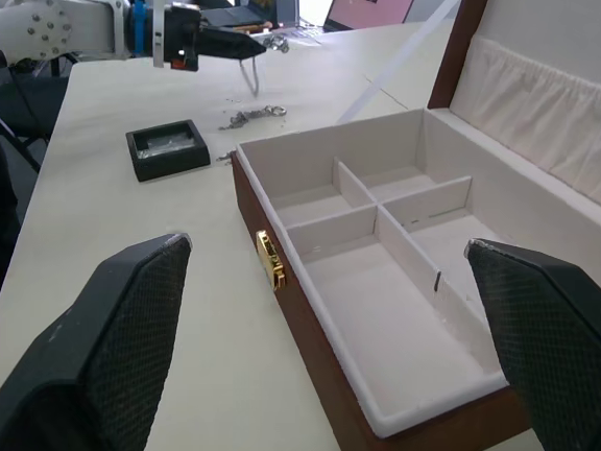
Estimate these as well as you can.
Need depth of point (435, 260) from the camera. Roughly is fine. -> 0.27 meters
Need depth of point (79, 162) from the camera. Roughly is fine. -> 0.40 meters
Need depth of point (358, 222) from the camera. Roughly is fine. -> 0.28 meters
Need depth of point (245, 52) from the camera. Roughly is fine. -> 0.46 meters
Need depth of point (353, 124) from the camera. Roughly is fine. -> 0.32 meters
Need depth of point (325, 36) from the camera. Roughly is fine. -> 0.73 meters
